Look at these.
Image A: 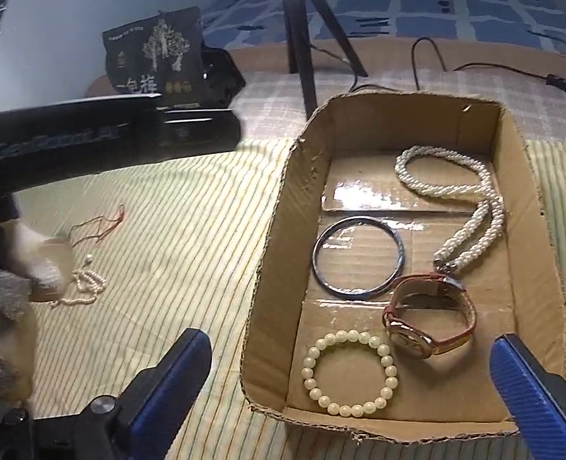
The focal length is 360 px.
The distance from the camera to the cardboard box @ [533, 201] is twenty centimetres.
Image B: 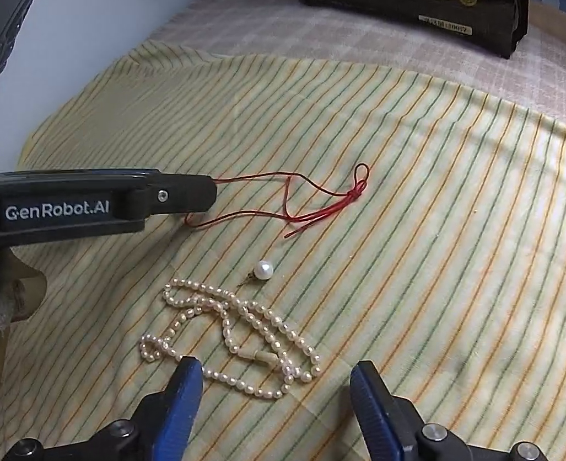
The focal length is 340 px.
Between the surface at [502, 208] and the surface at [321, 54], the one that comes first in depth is the surface at [502, 208].
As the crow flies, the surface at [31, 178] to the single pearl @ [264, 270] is eleven centimetres.
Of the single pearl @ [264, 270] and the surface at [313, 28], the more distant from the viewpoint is the surface at [313, 28].
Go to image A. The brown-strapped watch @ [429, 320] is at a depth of twenty-two centimetres.
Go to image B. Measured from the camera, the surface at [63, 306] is eighteen centimetres away.
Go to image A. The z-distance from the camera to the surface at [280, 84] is forty-seven centimetres.
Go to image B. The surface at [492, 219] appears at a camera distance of fourteen centimetres.
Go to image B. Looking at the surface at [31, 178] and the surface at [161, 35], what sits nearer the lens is the surface at [31, 178].
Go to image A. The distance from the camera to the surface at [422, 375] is twenty centimetres.
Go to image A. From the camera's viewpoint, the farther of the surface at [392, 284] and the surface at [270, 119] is the surface at [270, 119].
